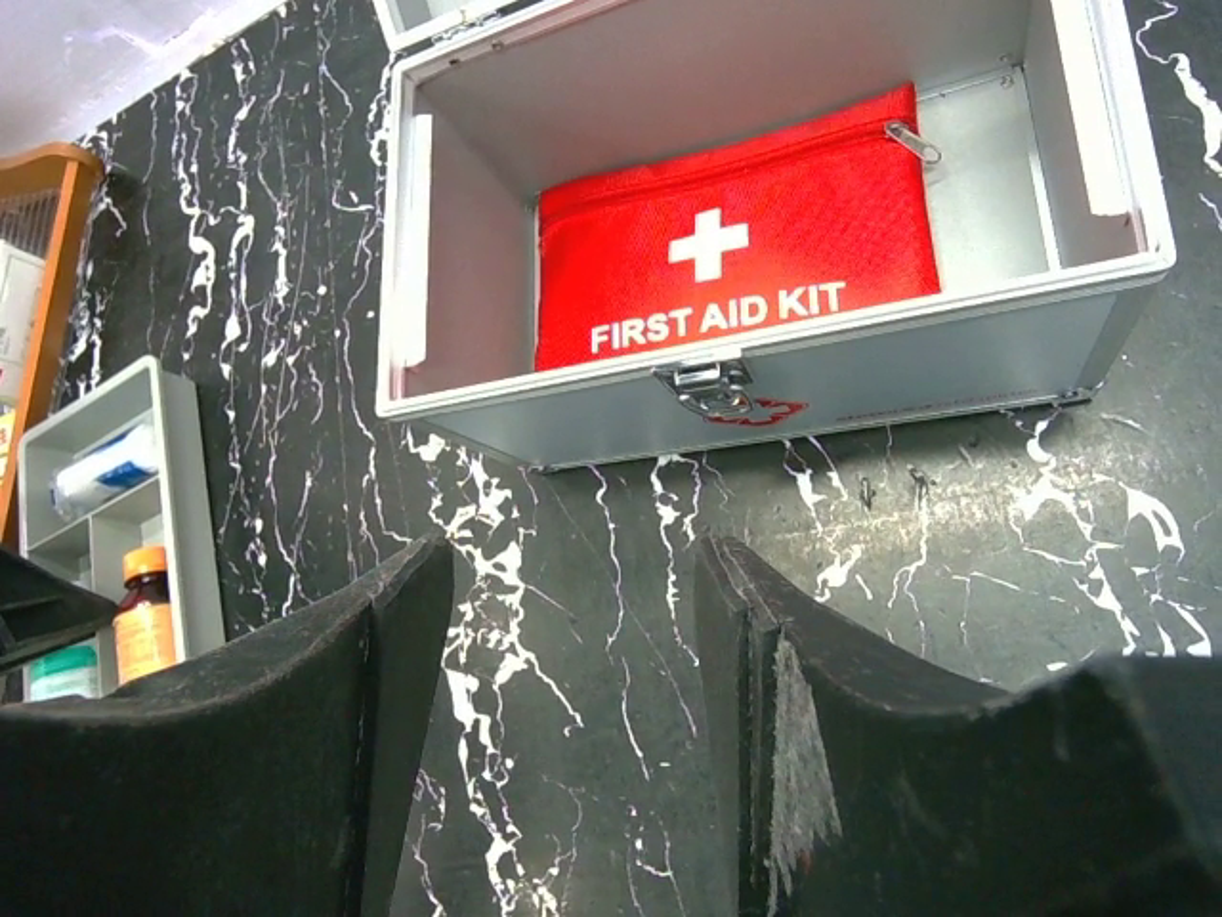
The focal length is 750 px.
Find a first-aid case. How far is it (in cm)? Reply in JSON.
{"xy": [541, 113], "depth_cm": 34.4}
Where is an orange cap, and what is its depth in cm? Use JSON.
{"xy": [142, 562], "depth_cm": 44.4}
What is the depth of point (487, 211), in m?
0.36
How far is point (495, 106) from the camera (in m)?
0.34
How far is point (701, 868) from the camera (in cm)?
31.5
